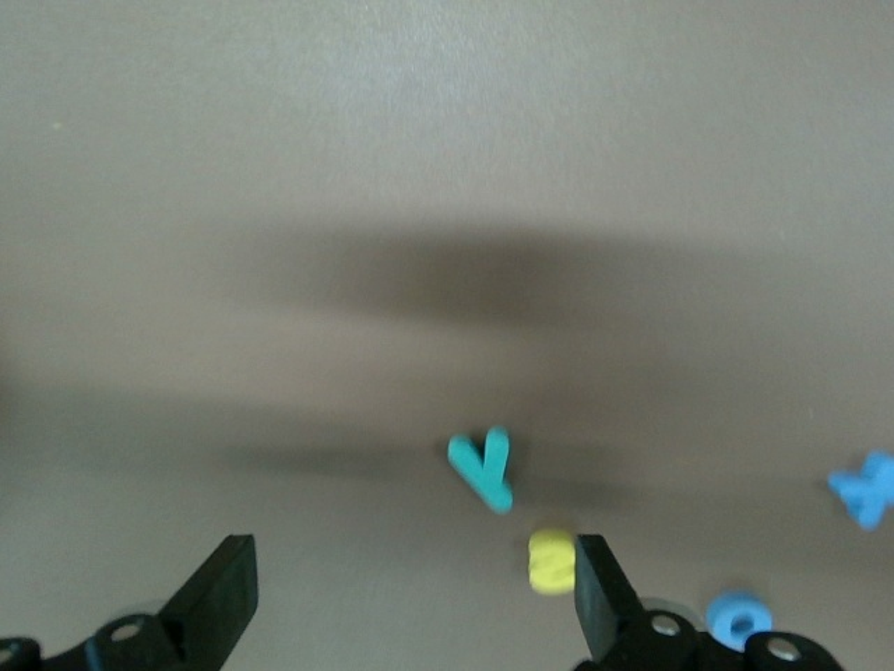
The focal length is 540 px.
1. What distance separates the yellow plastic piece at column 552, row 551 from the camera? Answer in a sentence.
From the lens, the yellow plastic piece at column 552, row 551 is about 223 millimetres away.
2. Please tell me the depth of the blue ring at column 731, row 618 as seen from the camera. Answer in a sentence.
From the viewpoint of this photo, the blue ring at column 731, row 618 is 231 millimetres away.
